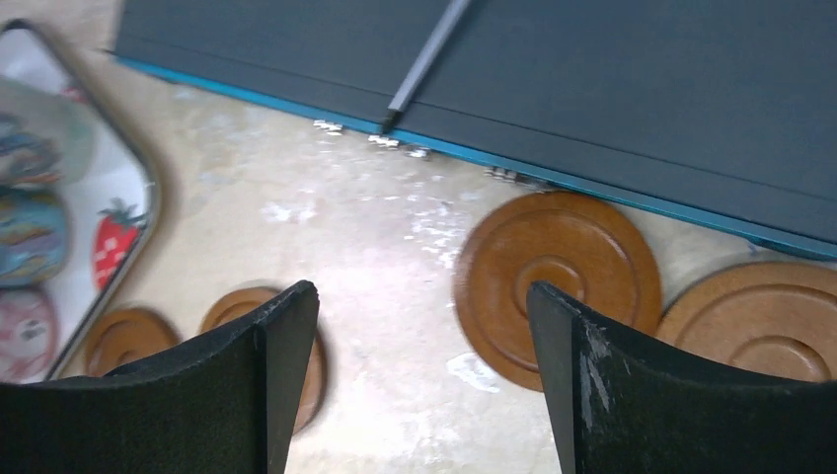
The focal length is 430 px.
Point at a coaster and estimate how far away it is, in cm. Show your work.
Pixel: (556, 237)
Endpoints: (463, 327), (641, 236)
Size in pixels = sqrt((641 - 463)^2 + (327 - 236)^2) = 200 px
True size ≈ 10.8 cm
Distance from the camera = focal length * true size / size in pixels = 430 * 10.8 / 200 = 23.2 cm
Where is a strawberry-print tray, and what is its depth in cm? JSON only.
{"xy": [112, 201], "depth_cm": 35.7}
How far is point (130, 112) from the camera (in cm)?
35.5
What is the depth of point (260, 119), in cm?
31.0
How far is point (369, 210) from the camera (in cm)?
28.0
